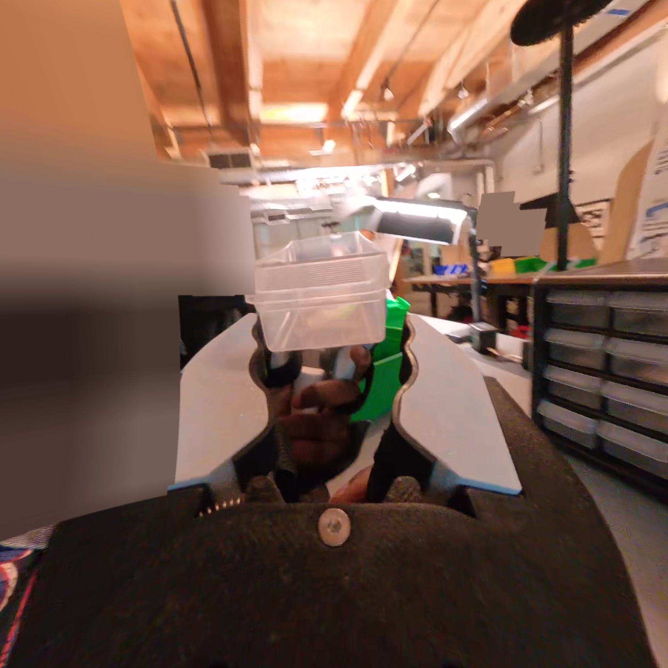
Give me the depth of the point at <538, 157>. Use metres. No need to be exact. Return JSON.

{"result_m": 4.53}

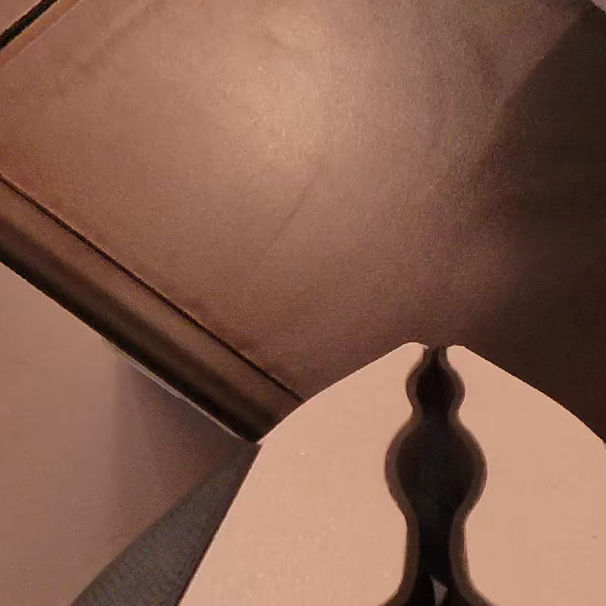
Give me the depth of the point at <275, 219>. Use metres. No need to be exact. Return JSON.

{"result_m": 0.16}

